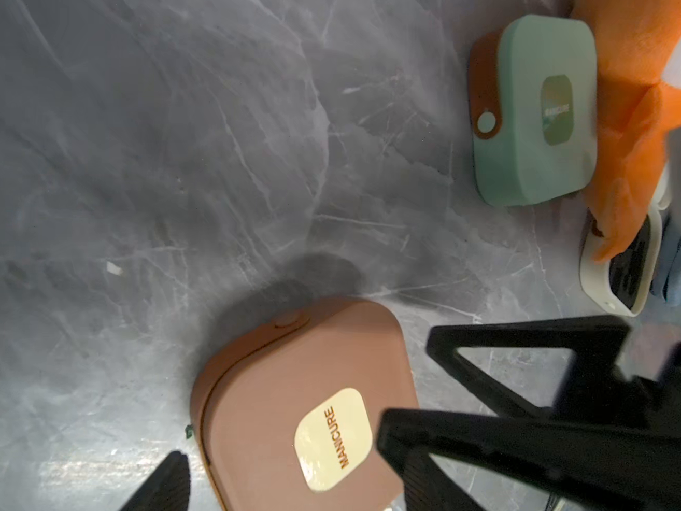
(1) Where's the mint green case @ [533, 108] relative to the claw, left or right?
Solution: right
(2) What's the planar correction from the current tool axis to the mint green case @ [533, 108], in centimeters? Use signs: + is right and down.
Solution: (14.3, -7.5)
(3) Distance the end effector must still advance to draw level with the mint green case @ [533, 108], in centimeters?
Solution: 17.4
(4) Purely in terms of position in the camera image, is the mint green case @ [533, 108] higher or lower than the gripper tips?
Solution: higher
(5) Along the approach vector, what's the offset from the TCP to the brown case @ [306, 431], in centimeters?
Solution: 4.2
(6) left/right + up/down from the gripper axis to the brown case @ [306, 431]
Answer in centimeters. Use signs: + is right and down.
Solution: (0.1, 3.8)
